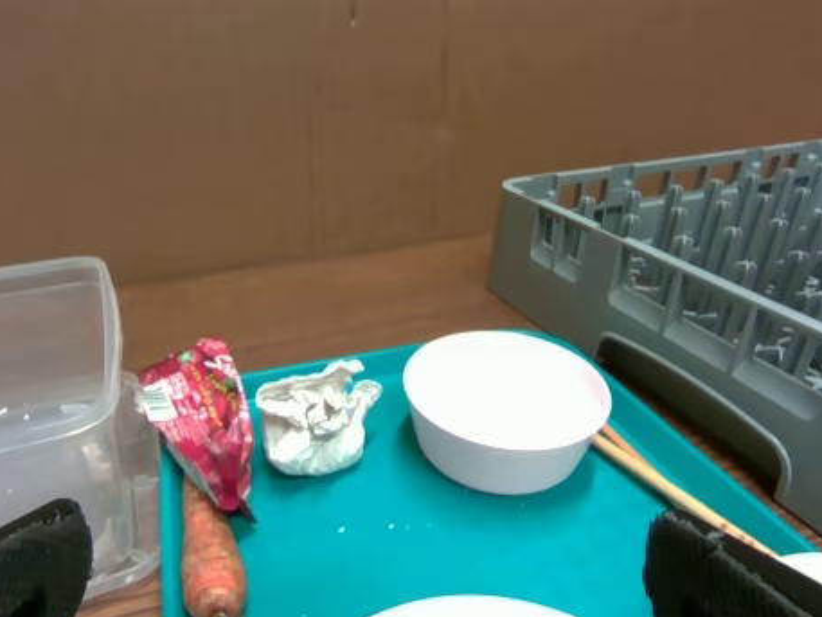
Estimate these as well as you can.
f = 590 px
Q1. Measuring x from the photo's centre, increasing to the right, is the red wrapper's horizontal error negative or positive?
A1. negative

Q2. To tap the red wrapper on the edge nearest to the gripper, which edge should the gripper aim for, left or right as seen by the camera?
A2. right

